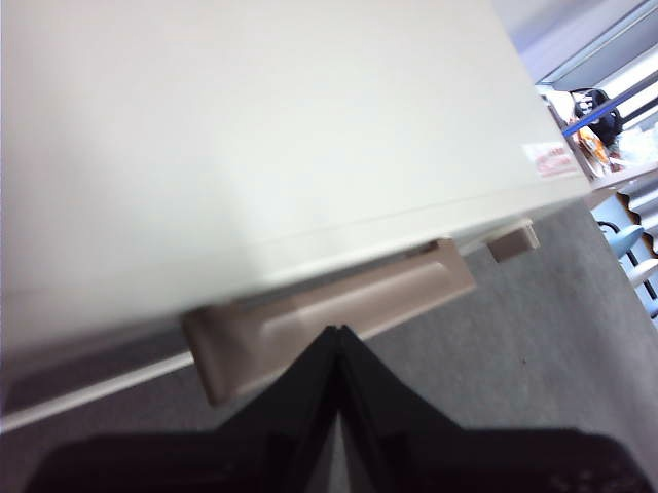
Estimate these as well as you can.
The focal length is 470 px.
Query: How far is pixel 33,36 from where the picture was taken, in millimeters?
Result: 133 mm
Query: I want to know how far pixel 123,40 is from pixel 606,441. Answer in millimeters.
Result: 163 mm
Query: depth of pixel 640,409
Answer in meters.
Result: 0.624 m
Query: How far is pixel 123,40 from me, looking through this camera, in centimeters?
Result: 14.9 cm
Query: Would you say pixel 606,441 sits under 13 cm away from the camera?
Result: yes
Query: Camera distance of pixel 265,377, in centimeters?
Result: 14.3 cm
